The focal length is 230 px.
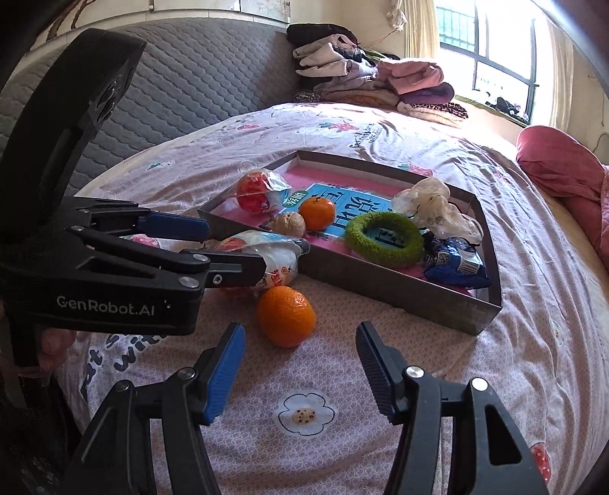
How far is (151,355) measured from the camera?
14.7cm

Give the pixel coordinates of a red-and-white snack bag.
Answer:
(270,259)

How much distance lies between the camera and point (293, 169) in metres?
0.37

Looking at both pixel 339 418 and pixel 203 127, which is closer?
pixel 339 418

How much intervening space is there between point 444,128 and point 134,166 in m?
1.05

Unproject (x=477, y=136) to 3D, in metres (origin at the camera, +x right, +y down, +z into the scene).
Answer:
(0.785, -0.580, 0.701)

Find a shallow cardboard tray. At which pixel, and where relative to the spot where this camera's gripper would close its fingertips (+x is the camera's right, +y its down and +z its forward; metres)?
(381, 278), offset (0.057, -0.028, 0.036)

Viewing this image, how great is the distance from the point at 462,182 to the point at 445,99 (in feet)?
2.86

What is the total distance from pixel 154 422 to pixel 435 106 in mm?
1373

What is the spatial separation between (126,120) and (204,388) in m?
0.83

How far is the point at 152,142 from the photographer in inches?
22.98

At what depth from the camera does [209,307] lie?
0.576ft

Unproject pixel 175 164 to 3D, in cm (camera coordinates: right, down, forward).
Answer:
(-27.6, -22.2, 41.9)

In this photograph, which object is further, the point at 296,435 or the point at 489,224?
the point at 489,224

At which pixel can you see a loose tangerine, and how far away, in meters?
[286, 316], 0.139 meters

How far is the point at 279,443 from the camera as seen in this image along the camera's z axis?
11.0 cm

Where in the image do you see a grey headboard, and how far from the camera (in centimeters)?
(171, 88), 55.3 centimeters

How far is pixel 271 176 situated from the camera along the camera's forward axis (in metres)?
0.24

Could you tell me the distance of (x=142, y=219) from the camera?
0.13 m

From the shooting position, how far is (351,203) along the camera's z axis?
28.2 centimetres
